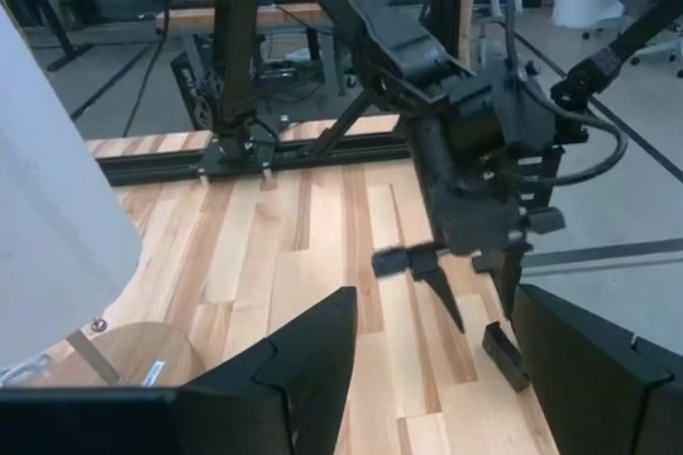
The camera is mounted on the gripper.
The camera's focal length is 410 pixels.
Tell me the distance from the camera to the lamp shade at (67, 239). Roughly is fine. about 25 cm
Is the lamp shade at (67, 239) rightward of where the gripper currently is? no
